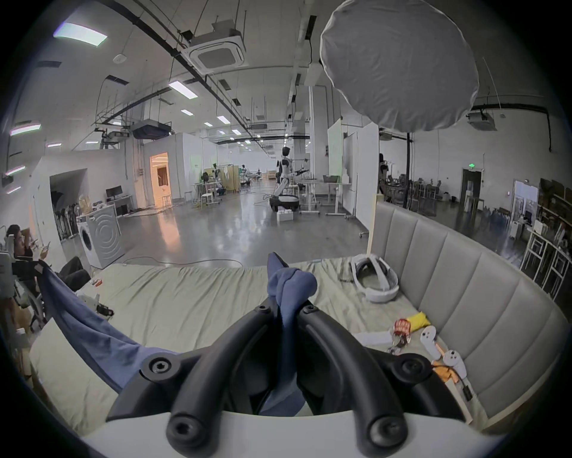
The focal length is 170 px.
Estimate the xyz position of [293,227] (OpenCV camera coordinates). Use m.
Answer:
(0.137, -0.027, 3.050)

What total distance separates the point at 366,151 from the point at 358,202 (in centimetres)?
102.8

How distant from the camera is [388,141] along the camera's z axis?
250.72 inches

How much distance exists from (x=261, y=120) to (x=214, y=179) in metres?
3.35

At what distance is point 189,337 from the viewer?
1.539ft

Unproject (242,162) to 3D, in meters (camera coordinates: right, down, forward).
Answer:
(-1.778, -2.714, 6.389)

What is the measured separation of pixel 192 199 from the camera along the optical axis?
6.03 meters

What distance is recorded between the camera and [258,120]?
6426 mm

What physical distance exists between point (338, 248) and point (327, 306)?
1.64 metres

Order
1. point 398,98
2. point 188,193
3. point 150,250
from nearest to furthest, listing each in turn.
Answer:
point 398,98 < point 150,250 < point 188,193

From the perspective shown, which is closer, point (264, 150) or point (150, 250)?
point (150, 250)

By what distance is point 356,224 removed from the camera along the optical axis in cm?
308.7

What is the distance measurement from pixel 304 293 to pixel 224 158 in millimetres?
7419

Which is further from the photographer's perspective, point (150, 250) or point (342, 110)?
point (342, 110)

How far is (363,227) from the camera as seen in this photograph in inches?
113.52

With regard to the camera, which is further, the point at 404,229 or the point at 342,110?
the point at 342,110

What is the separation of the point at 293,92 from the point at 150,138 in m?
5.89

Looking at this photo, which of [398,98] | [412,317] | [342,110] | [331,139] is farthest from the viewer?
[342,110]

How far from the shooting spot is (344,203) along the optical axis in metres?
3.99

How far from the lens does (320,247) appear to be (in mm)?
2245

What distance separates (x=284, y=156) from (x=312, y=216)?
157.4 cm

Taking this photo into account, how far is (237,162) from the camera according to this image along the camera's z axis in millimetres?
6401

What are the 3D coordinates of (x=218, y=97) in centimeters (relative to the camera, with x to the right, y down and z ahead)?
(-213.6, -417.1, 403.7)
